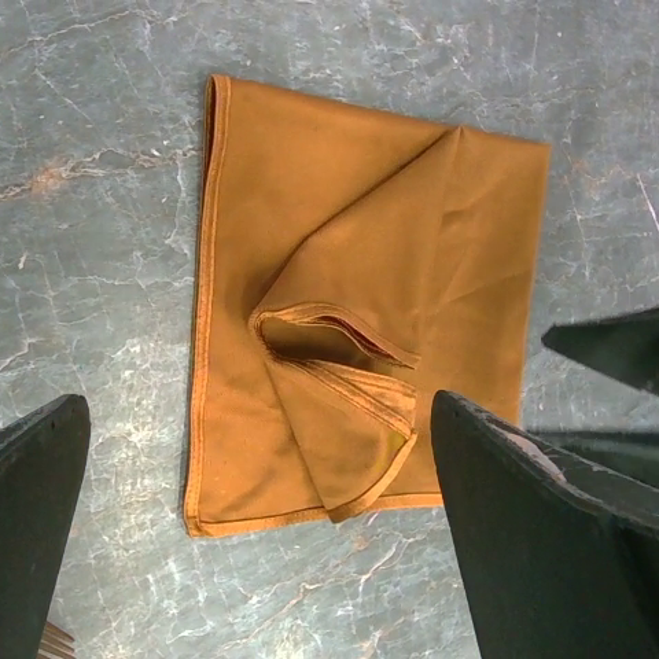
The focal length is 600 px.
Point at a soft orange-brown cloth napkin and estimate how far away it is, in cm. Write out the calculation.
Position in the image: (374, 206)
Endpoints: (356, 513), (378, 112)
Apparent size = sqrt((378 - 356)^2 + (513 - 112)^2) = 402 px
Actual size ≈ 22.6 cm
Depth = focal length * actual size / apparent size = 600 * 22.6 / 402 = 33.7 cm
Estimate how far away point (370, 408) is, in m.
0.302
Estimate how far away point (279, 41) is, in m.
0.299
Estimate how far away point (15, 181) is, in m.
0.253
